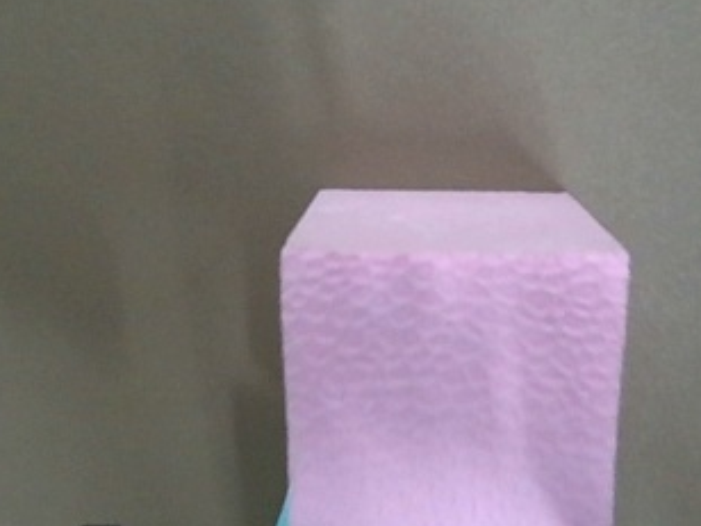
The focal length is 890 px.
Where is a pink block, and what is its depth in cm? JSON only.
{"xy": [451, 317], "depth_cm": 14.6}
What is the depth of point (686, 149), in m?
0.21
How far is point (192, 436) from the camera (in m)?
0.22
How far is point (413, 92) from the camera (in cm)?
20.4
